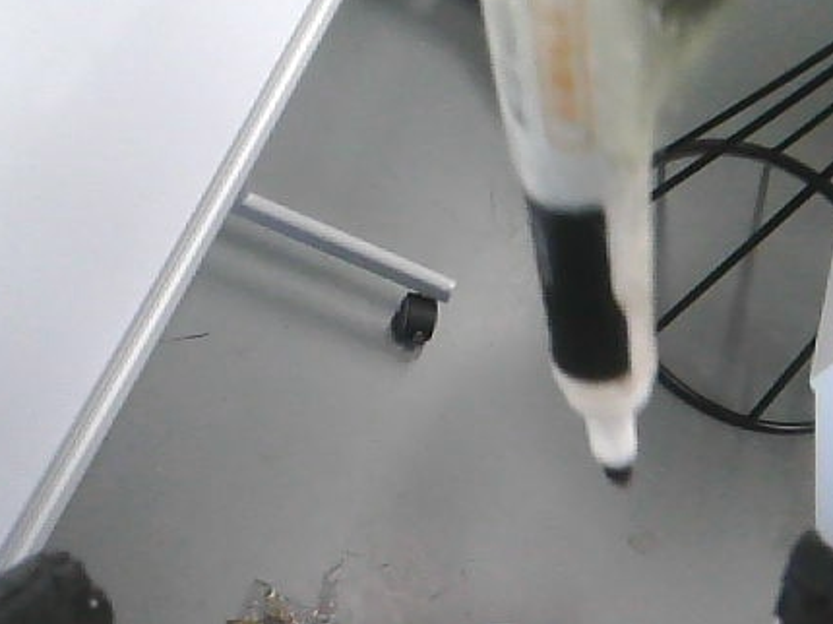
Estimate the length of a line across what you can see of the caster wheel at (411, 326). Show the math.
Physical span: about 7.5 cm
Endpoints: (405, 348), (422, 294)
Span in the image = sqrt((422 - 405)^2 + (348 - 294)^2) = 57 px
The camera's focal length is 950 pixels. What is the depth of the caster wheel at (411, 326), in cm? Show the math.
Distance from the camera = focal length * physical span / span in the image = 950 * 7.5 / 57 = 125.0 cm
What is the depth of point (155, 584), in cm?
100.4
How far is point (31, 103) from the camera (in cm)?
33.9
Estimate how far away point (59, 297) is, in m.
0.37
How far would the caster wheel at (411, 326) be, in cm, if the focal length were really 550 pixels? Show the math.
Distance from the camera = focal length * physical span / span in the image = 550 * 7.5 / 57 = 72.4 cm
